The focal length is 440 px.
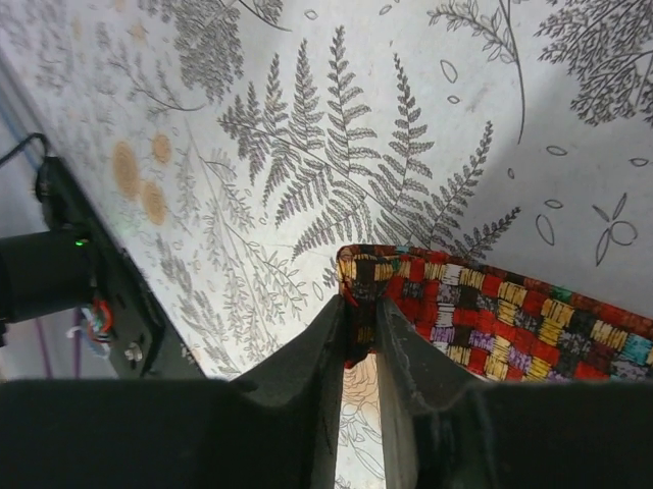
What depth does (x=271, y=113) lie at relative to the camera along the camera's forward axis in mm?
202

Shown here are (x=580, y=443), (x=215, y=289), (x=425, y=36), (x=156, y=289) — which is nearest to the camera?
(x=580, y=443)

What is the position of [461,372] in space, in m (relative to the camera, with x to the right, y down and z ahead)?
(0.025, 0.024, 0.080)

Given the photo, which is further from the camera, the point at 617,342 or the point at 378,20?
the point at 378,20

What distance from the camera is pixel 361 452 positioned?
20.4 cm

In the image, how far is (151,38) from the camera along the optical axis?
25.9 centimetres

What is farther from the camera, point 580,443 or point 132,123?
point 132,123

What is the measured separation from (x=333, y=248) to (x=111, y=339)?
0.26 m

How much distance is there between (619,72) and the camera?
0.355 ft

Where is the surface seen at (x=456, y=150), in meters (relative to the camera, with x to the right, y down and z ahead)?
(0.043, -0.031, 0.144)

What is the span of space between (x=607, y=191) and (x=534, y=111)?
0.03 metres

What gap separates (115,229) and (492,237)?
0.29 metres

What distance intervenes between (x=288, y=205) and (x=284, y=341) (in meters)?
0.07

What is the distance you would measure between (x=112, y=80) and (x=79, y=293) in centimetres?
15.8

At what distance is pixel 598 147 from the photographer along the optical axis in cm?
11.5

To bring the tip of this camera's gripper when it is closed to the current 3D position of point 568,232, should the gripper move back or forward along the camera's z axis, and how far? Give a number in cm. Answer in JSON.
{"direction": "back", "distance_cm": 2.5}

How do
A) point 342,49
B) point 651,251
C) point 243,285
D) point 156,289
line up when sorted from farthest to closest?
point 156,289, point 243,285, point 342,49, point 651,251

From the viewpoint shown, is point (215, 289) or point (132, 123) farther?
point (132, 123)

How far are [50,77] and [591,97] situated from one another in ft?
1.32

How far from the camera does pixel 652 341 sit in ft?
0.36

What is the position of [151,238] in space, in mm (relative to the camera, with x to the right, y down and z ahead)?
(-117, -4, 307)

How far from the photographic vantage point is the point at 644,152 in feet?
0.35

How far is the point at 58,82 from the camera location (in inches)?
14.34

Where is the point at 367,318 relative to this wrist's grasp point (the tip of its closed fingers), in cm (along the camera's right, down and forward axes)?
(0.1, 0.3, -1.1)

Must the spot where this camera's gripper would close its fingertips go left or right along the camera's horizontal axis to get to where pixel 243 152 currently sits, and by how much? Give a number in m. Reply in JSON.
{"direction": "left", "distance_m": 0.052}

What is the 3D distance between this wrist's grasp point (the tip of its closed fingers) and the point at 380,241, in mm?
34

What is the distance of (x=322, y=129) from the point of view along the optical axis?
0.600ft
